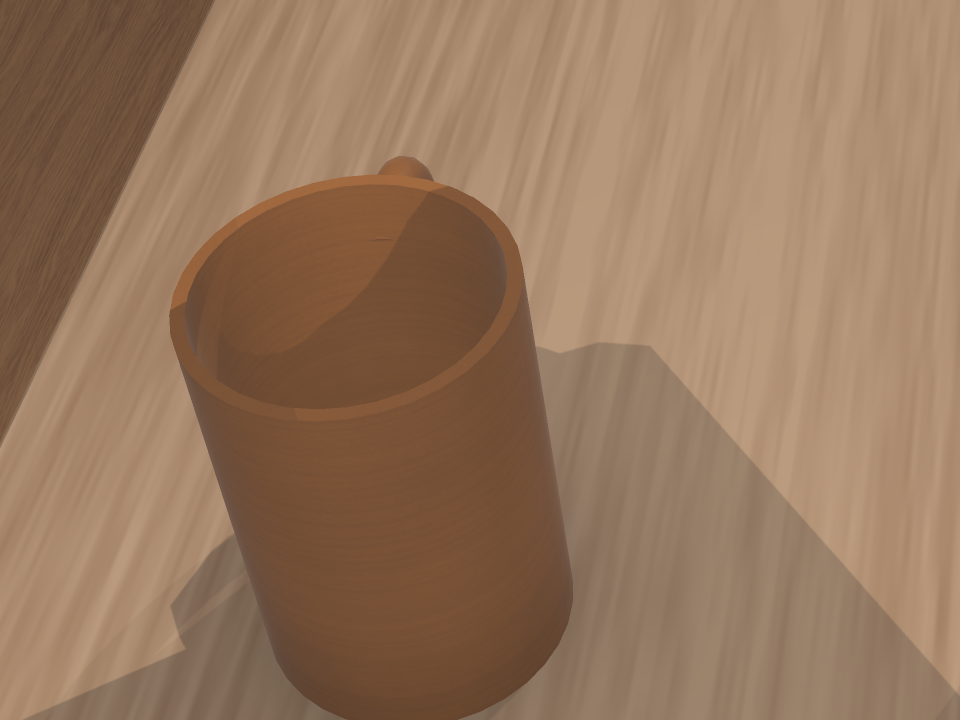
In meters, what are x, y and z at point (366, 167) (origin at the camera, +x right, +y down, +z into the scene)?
(-0.031, -0.053, 0.584)

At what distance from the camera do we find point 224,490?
1.387 feet

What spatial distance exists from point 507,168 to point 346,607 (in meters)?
0.186

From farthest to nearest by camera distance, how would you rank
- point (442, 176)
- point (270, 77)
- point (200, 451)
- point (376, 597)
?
1. point (270, 77)
2. point (442, 176)
3. point (200, 451)
4. point (376, 597)

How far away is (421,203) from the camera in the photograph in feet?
1.409

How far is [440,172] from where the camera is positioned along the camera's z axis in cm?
57.8

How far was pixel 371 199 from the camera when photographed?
0.432 metres

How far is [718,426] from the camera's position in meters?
0.499

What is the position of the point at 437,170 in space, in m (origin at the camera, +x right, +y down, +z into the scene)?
(-0.012, -0.051, 0.579)

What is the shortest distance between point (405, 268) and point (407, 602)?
0.071m

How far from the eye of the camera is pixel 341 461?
0.391 meters

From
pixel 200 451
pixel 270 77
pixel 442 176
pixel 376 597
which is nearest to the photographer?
pixel 376 597

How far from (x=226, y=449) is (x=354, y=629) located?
0.162 feet

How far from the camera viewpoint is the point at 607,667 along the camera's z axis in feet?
1.489

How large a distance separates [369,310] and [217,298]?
4.0 centimetres

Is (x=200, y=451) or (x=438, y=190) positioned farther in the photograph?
(x=200, y=451)

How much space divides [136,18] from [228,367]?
1550 millimetres

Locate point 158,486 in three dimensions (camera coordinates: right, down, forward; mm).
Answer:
(-76, 30, 509)

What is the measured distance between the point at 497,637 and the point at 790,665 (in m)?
0.063

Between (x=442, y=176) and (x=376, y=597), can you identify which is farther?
(x=442, y=176)

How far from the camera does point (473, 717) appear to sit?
449 mm

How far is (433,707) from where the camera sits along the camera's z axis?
1.460 feet

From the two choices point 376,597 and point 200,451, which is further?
point 200,451
